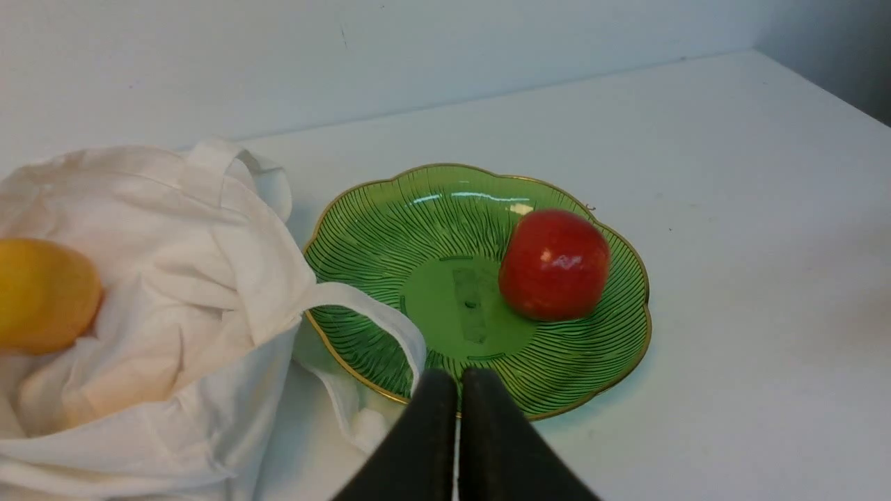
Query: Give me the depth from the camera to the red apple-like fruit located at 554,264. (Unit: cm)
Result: 41.4 cm
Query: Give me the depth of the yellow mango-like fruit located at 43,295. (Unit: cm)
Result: 34.0 cm
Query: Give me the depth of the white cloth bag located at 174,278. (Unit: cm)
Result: 43.6 cm
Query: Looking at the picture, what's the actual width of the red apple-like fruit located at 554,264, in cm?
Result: 7.0 cm
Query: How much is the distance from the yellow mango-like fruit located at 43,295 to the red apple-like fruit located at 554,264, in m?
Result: 0.298 m
